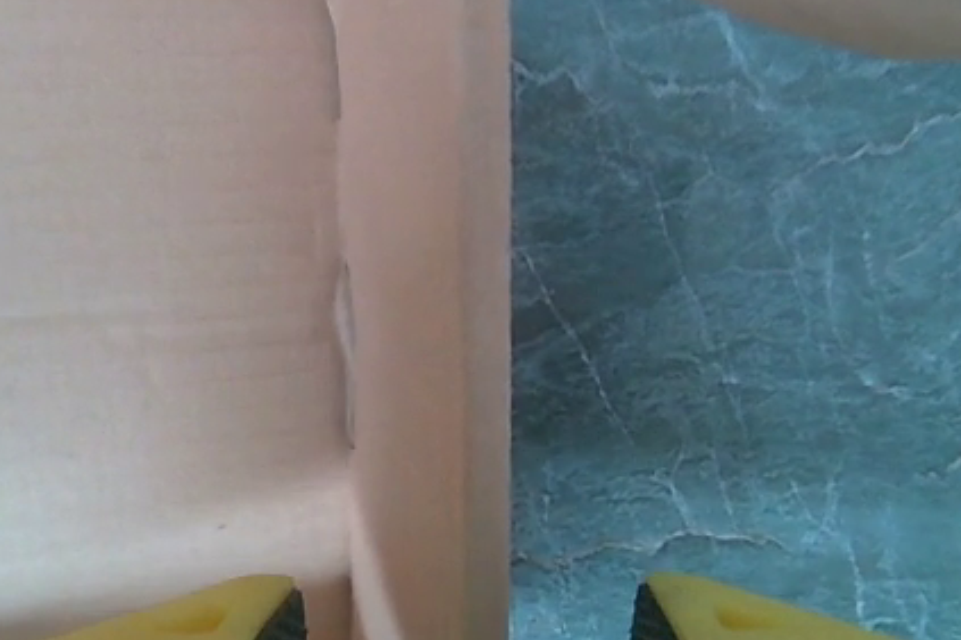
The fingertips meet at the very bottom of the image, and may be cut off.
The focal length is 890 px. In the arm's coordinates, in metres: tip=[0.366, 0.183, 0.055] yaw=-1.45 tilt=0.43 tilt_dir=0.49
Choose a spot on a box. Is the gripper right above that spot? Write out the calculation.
Box: pixel (119, 37)
Going straight down, the gripper lands at: (505, 507)
Gap right in the picture ≈ -0.049 m
Gap up in the picture ≈ 0.065 m
Picture right, in the arm's axes = (cos(yaw), sin(yaw)) = (cos(-1.45), sin(-1.45)) = (0.121, -0.993)
Picture up, in the arm's axes = (-sin(yaw), cos(yaw)) = (0.993, 0.121)
Move = gap right × picture right + gap up × picture up = -0.049 × (0.121, -0.993) + 0.065 × (0.993, 0.121) = (0.059, 0.057) m
New position = tip + move = (0.366, 0.183) + (0.059, 0.057) = (0.425, 0.240) m
Distance to move = √(0.059² + 0.057²) = 0.082 m
Lined up (within 0.02 m)? 0.082 ≥ 0.02, so no
